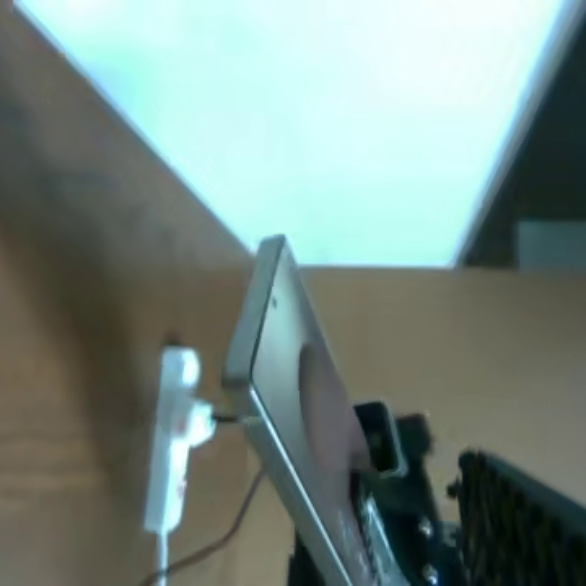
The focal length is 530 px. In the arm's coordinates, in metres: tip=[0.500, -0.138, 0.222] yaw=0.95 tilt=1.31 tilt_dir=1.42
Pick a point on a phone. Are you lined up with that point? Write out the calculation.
Phone: at (285, 367)
Where the gripper would land if it went straight down: left of the picture
Gap right in the picture ≈ 0.064 m
Gap up in the picture ≈ 0.012 m
Picture right, in the arm's axes = (cos(yaw), sin(yaw)) = (cos(0.95), sin(0.95)) = (0.582, 0.813)
Picture up, in the arm's axes = (-sin(yaw), cos(yaw)) = (-0.813, 0.582)
Move = gap right × picture right + gap up × picture up = 0.064 × (0.582, 0.813) + 0.012 × (-0.813, 0.582) = (0.027, 0.059) m
New position = tip + move = (0.500, -0.138) + (0.027, 0.059) = (0.527, -0.079) m
Distance to move = √(0.027² + 0.059²) = 0.065 m
Lined up (within 0.02 m)? 0.065 ≥ 0.02, so no
